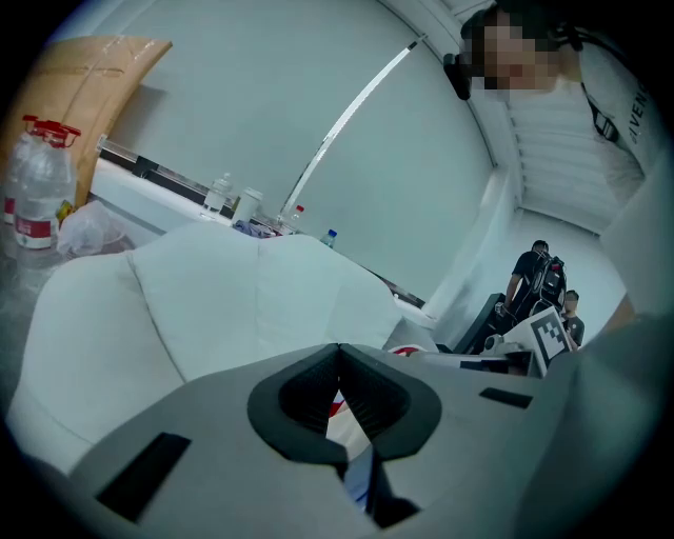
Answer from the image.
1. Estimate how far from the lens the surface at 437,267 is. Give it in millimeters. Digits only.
1535
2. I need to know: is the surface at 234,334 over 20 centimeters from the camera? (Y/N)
Y.
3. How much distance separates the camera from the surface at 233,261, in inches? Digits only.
11.3
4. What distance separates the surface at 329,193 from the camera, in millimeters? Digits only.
836
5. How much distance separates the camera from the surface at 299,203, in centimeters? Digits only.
79.9
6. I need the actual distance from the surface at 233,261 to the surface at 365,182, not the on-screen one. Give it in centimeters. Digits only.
87.5
